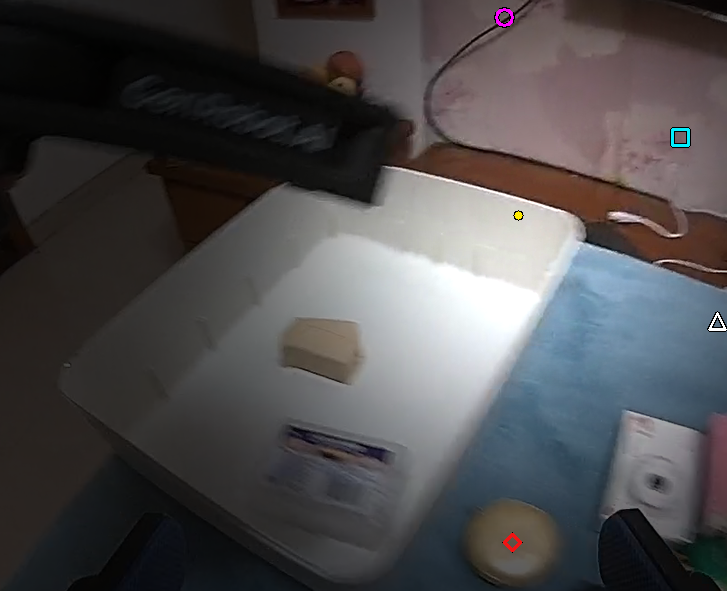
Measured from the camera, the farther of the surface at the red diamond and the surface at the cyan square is the surface at the cyan square.
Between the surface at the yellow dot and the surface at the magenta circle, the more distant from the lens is the surface at the magenta circle.
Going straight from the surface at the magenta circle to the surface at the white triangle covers 92 centimetres.
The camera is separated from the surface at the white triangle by 41 centimetres.
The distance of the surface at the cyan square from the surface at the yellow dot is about 86 centimetres.
